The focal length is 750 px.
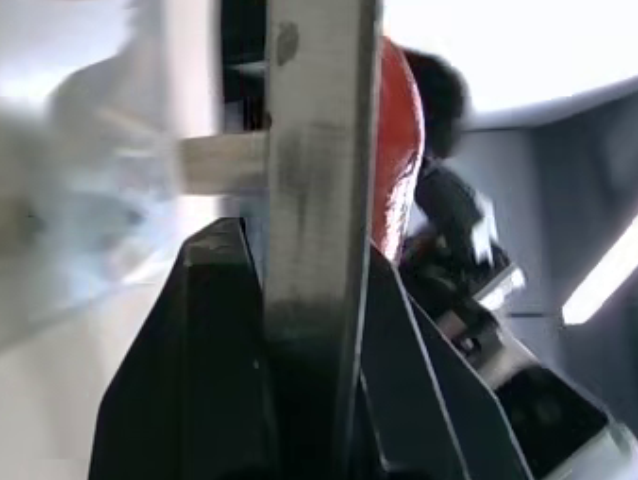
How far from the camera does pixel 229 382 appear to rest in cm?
6.3

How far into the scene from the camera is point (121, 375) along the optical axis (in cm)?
6.7

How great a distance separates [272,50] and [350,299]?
0.021 metres

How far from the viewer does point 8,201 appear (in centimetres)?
18.6

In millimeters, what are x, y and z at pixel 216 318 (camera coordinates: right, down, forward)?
(-10, 7, 70)

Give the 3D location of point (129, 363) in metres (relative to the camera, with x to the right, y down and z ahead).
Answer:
(-0.018, 0.012, 0.068)

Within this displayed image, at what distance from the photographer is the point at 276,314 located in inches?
2.47

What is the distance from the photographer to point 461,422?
67mm

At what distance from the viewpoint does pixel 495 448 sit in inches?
2.55

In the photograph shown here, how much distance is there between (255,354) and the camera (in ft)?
0.215

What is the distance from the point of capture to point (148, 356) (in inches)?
2.70

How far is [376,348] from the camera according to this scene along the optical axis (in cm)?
7.0

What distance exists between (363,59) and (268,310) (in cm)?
2.2

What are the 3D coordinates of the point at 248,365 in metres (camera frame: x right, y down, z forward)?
(-0.006, 0.011, 0.065)
